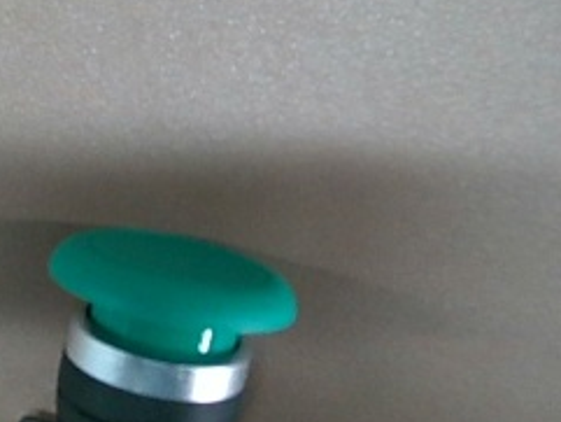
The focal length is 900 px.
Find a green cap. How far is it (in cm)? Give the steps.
Pixel: (173, 297)
Edges: (52, 273), (292, 321)
Size in the image = sqrt((292 - 52)**2 + (321 - 273)**2) = 245 px
Actual size ~ 3.7 cm
Depth = focal length * actual size / size in the image = 900 * 3.7 / 245 = 13.6 cm
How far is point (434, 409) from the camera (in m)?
0.157
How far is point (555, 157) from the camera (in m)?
0.152
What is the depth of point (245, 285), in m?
0.135
